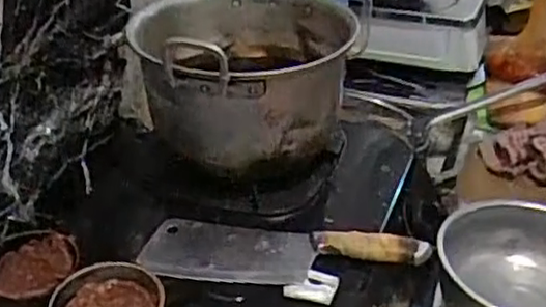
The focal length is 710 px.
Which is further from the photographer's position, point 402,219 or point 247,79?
point 402,219

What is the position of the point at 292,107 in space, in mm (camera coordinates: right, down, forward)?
(19, -44, 670)

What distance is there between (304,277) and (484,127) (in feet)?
1.59

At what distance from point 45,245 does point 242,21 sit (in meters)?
0.35

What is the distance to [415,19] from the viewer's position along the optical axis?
3.626 ft

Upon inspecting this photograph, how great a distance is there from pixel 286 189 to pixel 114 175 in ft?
0.74

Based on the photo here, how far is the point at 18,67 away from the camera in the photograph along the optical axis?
0.69m

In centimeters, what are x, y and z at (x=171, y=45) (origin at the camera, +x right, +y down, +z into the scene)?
(-8.8, -9.4, 61.6)

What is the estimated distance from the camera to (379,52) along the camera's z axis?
1125 millimetres

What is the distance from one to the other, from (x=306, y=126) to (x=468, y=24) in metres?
0.50

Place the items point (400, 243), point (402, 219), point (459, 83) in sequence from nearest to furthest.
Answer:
point (400, 243) → point (402, 219) → point (459, 83)

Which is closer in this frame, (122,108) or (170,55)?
(170,55)

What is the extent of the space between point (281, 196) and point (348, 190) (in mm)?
77

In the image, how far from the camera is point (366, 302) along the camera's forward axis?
2.138 ft

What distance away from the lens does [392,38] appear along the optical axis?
1.11 metres

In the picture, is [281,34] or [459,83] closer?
[281,34]

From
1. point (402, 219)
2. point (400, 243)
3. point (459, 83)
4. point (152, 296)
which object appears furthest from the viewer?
point (459, 83)

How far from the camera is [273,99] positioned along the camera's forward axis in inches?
25.70

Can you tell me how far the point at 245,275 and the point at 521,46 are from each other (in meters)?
0.69

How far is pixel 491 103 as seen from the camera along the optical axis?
1006mm

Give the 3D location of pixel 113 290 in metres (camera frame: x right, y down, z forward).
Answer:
(-0.132, 0.114, 0.584)

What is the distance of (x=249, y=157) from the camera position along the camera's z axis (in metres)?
0.70

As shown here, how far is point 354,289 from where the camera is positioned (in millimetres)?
650
